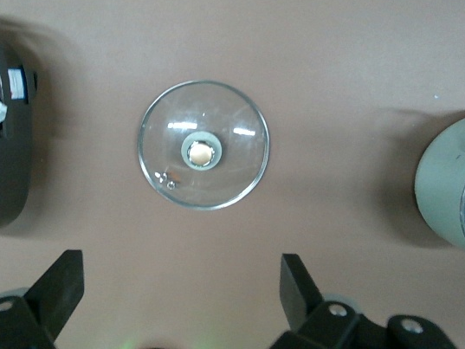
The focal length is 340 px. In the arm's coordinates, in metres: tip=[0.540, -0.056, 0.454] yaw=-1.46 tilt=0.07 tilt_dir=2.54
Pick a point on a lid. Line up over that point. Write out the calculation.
Lid: pixel (203, 145)
Spot straight below the gripper: (208, 149)
Offset right in the picture: about -0.006 m
Offset up in the picture: about 0.006 m
Picture right, in the arm's axes = (cos(yaw), sin(yaw)) = (cos(-1.46), sin(-1.46)) = (0.111, -0.994)
Picture up, in the arm's axes = (-sin(yaw), cos(yaw)) = (0.994, 0.111)
Move = offset right * picture right + offset up * picture up = -0.006 * (0.111, -0.994) + 0.006 * (0.994, 0.111) = (0.005, 0.007) m
Target = tip + move = (0.540, -0.056) + (0.005, 0.007) = (0.545, -0.049) m
Length of the move = sqrt(0.005^2 + 0.007^2) = 0.009 m
Lined up before the move (within 0.02 m)? 0.009 < 0.02, so yes
